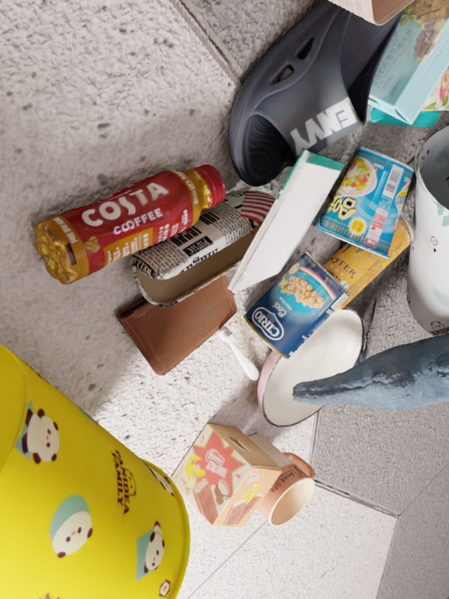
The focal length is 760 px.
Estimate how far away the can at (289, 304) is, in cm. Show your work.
Opposite edges: (329, 272), (262, 339)
Physical size parallel to the image plane ≈ 11.2 cm
Size in the image = √((329 - 262)² + (339 - 272)²) = 95 px
Distance from the camera = focal length · physical size / size in the image = 760 · 11.2 / 95 = 89.6 cm
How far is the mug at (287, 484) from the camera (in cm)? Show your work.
Opposite edges: (260, 435), (272, 525)
Physical size parallel to the image plane ≈ 12.8 cm
Size in the image = √((272 - 260)² + (525 - 435)²) = 91 px
Distance from the camera = focal length · physical size / size in the image = 760 · 12.8 / 91 = 106.9 cm
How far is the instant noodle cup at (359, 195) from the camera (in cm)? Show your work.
Opposite edges: (386, 155), (350, 243)
Physical size parallel to the image plane ≈ 11.3 cm
Size in the image = √((386 - 350)² + (243 - 155)²) = 95 px
Distance from the camera = focal length · physical size / size in the image = 760 · 11.3 / 95 = 90.4 cm
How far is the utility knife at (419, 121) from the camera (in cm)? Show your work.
Opposite edges: (369, 117), (438, 119)
Physical size parallel to the image plane ≈ 8.4 cm
Size in the image = √((438 - 369)² + (119 - 117)²) = 69 px
Distance from the camera = focal length · physical size / size in the image = 760 · 8.4 / 69 = 92.5 cm
